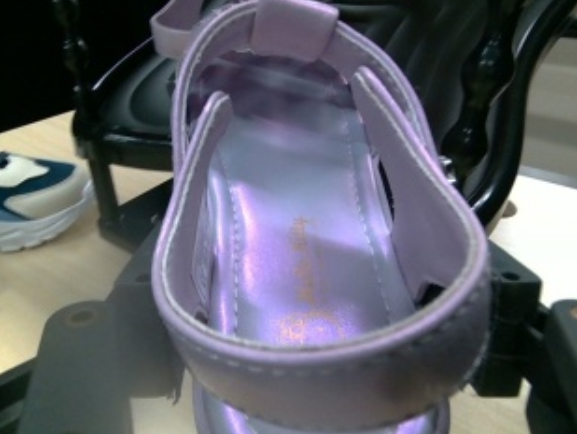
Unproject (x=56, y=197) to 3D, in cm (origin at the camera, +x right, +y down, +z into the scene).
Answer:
(-18.3, -1.5, 31.1)

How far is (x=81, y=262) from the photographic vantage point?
11.98 inches

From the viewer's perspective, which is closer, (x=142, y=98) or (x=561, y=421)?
(x=561, y=421)

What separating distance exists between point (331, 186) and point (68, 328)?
0.264 ft

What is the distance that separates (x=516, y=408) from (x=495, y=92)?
176mm

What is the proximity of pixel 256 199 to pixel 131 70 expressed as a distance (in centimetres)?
24.7

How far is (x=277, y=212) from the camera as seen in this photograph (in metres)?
0.113

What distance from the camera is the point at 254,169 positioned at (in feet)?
0.417

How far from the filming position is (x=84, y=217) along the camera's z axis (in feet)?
1.154

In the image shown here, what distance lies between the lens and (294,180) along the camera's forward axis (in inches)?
4.86

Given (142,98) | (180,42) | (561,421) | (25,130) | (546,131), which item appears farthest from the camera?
(546,131)

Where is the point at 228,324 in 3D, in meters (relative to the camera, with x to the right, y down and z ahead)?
(-0.013, 0.024, 0.090)

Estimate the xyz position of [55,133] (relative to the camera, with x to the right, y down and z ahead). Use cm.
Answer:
(-29.7, -10.6, 49.9)

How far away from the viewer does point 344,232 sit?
0.106 metres

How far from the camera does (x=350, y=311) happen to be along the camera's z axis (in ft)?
0.301

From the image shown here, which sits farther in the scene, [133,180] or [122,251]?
[133,180]

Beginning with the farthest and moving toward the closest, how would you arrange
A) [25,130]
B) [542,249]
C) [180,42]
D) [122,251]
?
[25,130]
[542,249]
[122,251]
[180,42]

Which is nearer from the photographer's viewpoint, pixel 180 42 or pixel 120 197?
pixel 180 42

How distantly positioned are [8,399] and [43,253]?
29.3 centimetres

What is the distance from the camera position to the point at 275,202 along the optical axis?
117 mm

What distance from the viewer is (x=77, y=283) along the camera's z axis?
0.287 m

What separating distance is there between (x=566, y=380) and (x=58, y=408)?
6.8cm
